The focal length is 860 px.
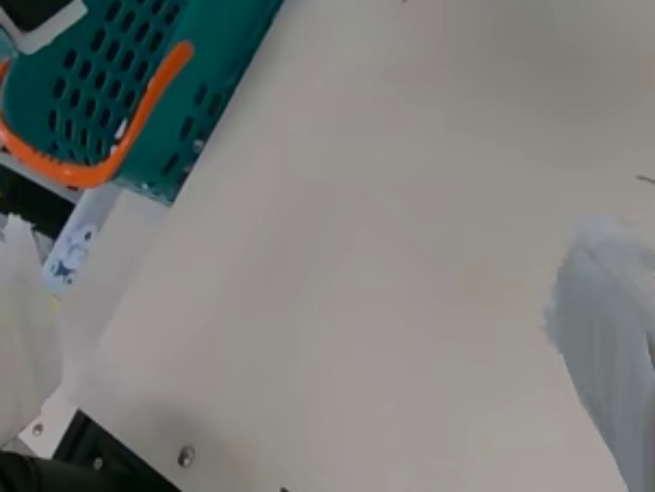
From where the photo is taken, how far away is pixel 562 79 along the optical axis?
0.51 metres

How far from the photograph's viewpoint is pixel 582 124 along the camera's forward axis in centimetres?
48.4

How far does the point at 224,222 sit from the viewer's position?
2.119ft

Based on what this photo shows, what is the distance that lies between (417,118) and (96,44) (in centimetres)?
44.3

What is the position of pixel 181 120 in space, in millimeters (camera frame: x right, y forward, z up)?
(-116, 690, 100)

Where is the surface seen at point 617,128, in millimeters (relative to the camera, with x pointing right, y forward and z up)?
(161, 469, 65)

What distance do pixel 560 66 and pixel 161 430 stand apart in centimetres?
36.0

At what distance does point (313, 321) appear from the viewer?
55.0cm

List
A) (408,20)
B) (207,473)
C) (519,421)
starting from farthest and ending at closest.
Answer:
(408,20) → (207,473) → (519,421)

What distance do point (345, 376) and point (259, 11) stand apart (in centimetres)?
33.0

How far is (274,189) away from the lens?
62.5cm

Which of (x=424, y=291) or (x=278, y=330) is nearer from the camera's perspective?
(x=424, y=291)

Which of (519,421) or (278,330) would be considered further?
(278,330)

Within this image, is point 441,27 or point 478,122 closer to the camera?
point 478,122

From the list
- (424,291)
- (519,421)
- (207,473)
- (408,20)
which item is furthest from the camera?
(408,20)

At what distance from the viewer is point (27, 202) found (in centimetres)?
145.7

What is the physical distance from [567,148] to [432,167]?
9.0cm

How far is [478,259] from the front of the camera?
491 mm

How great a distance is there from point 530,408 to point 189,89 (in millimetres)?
386

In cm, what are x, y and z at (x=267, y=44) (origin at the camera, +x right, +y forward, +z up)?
(-4.7, 69.9, 16.2)

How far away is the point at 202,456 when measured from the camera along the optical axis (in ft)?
1.85

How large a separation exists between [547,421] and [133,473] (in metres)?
0.31

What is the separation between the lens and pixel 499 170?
50.7cm
